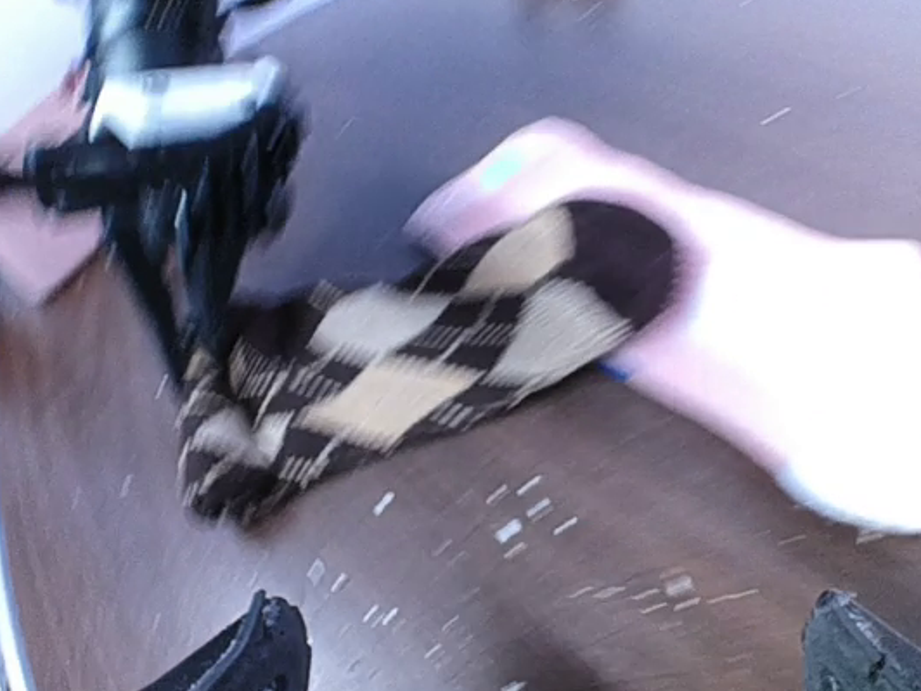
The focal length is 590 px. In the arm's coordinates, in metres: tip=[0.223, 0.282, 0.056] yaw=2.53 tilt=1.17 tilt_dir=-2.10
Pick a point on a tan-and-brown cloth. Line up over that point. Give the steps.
Tan-and-brown cloth: at (340, 378)
Spot straight below the gripper: (590, 674)
Gap right in the picture: about -0.080 m
Gap up in the picture: about 0.094 m
Picture right, in the arm's axes = (cos(yaw), sin(yaw)) = (cos(2.53), sin(2.53)) = (-0.819, 0.574)
Picture up, in the arm's axes = (-sin(yaw), cos(yaw)) = (-0.574, -0.819)
Move = gap right * picture right + gap up * picture up = -0.080 * (-0.819, 0.574) + 0.094 * (-0.574, -0.819) = (0.012, -0.123) m
New position = tip + move = (0.223, 0.282) + (0.012, -0.123) = (0.235, 0.159) m
Distance to move = sqrt(0.012^2 + (-0.123)^2) = 0.124 m
Lined up before moving (within 0.02 m)? 0.124 >= 0.02, so no
